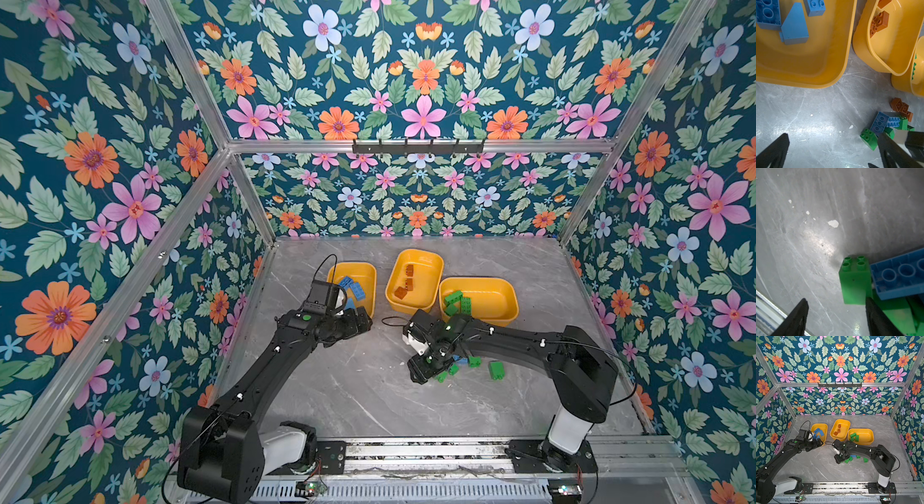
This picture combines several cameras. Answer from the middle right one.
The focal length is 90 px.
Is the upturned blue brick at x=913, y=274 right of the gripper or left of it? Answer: Right.
